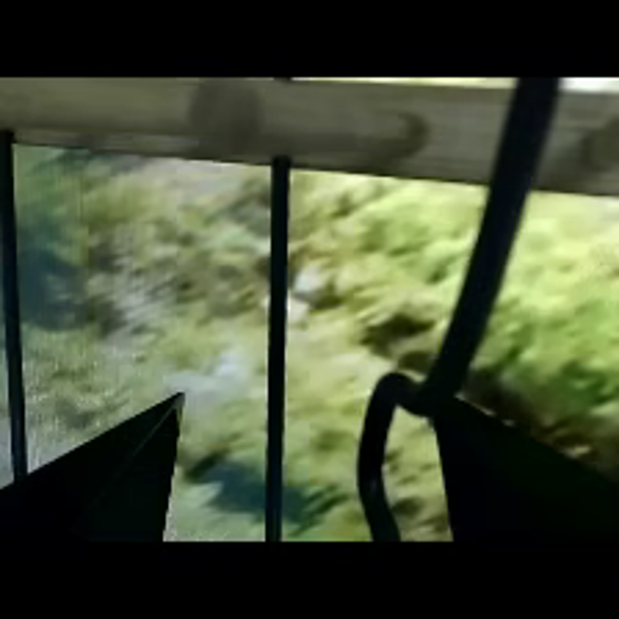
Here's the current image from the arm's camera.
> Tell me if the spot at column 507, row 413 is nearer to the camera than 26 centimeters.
Yes.
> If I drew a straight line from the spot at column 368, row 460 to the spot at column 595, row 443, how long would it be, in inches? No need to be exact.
About 2 inches.
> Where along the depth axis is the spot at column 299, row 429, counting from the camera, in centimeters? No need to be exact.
About 15 centimeters.
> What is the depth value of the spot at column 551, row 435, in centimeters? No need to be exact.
About 13 centimeters.
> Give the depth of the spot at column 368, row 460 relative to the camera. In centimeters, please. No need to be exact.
About 14 centimeters.
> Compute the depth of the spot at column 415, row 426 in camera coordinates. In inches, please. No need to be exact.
About 5 inches.
